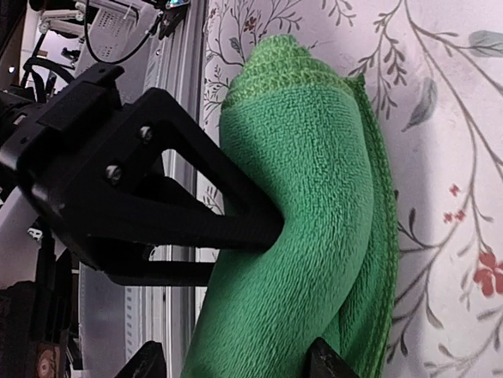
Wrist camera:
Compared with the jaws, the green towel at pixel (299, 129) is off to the right.
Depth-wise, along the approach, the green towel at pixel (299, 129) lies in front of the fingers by 3.8 cm.
